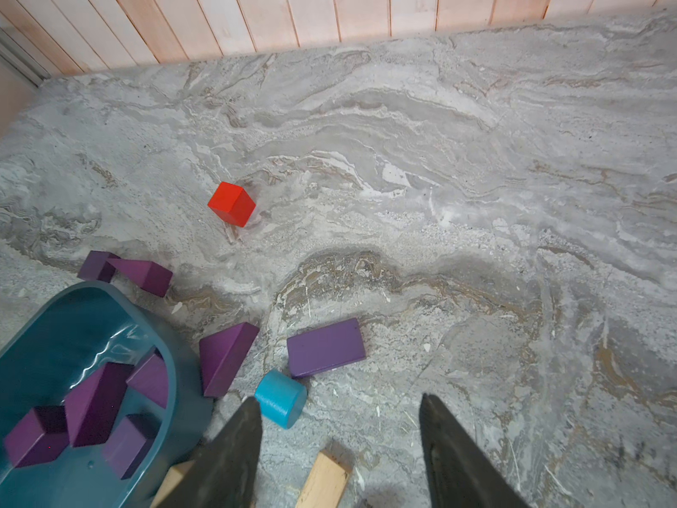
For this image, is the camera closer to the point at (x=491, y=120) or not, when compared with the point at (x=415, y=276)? no
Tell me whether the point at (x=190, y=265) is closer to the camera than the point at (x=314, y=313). no
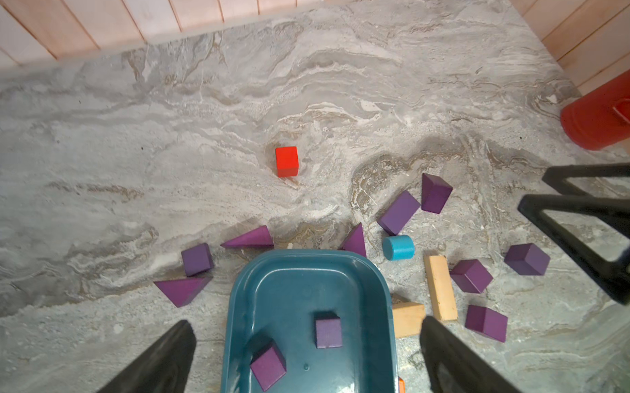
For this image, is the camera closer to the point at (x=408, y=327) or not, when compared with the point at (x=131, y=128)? yes
